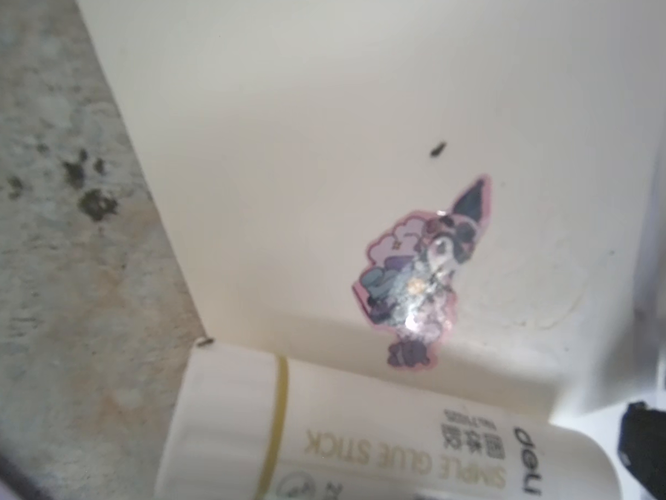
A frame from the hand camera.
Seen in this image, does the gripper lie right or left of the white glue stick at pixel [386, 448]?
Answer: left
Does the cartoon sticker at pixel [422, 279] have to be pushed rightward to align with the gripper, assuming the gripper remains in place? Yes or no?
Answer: no
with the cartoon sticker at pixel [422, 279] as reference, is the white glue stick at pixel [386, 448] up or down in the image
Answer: down
